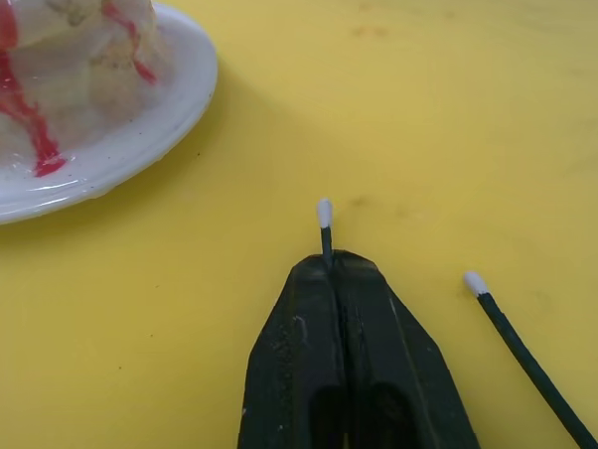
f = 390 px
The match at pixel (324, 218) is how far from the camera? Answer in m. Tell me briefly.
0.107 m from the camera.
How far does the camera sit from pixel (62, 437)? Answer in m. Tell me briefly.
The depth is 0.076 m.
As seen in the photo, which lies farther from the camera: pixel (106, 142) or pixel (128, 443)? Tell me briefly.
That would be pixel (106, 142).
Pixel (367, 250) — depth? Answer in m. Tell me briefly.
Depth: 0.104 m.
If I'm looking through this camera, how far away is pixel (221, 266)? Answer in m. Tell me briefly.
Approximately 0.100 m.
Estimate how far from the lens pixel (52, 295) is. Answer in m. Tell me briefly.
Estimated at 0.094 m.
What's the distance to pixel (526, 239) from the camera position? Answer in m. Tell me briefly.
Approximately 0.109 m.
